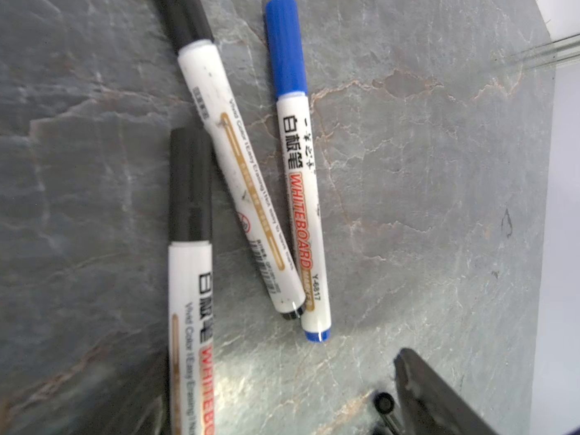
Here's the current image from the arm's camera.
depth from camera for point (535,190)
[cm] Roughly is fine. Reply in plain English. Around 45 centimetres.
Not the pixel distance, the real one: how far is point (40,64) from point (255,59)? [cm] Roughly is fine. Reply in plain English. I'd say 7 centimetres.
How far does point (90,364) lie from the point of view of this shot? [cm] Roughly is fine. Reply in plain English. 8 centimetres from the camera.
depth from camera for point (123,270)
[cm] Roughly is fine. Reply in plain English. That's 9 centimetres.
Work out whether point (175,358) or point (487,364) is the more distant one. Reply in plain English. Point (487,364) is more distant.
Of point (255,59) and point (40,64), which sits deeper in the scene? Reply in plain English. Point (255,59) is deeper.
Checking: how far is point (123,270) from point (487,364)? [cm] Roughly is fine. Reply in plain English. 40 centimetres
